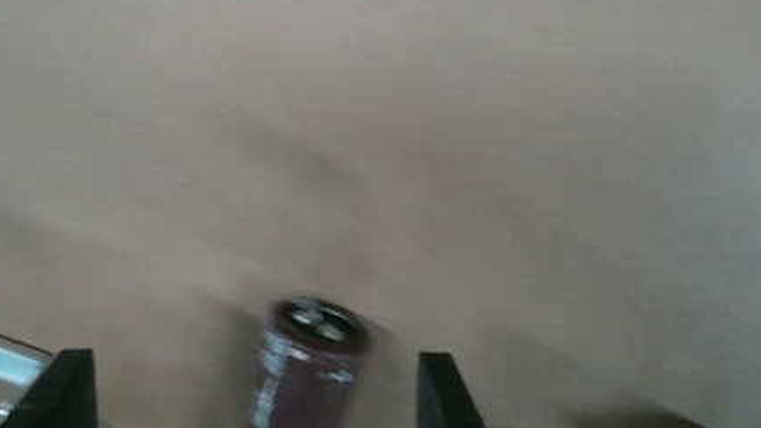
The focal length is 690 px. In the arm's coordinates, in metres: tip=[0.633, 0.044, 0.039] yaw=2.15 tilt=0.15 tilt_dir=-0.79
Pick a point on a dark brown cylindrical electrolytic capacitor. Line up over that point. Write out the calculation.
Dark brown cylindrical electrolytic capacitor: pixel (314, 345)
Going straight down, the gripper lands at: (272, 359)
Gap right in the image ≈ 0.012 m
Gap up in the image ≈ 0.004 m
Image right, in the arm's axes = (cos(yaw), sin(yaw)) = (cos(2.15), sin(2.15)) = (-0.547, 0.837)
Image up, in the arm's axes = (-sin(yaw), cos(yaw)) = (-0.837, -0.547)
Move = gap right × image right + gap up × image up = 0.012 × (-0.547, 0.837) + 0.004 × (-0.837, -0.547) = (-0.010, 0.008) m
Goal = tip + move = (0.633, 0.044) + (-0.010, 0.008) = (0.623, 0.052) m
Length of the move = √((-0.010)² + 0.008²) = 0.013 m
Lined up to begin with (within 0.02 m)? 0.013 < 0.02, so yes
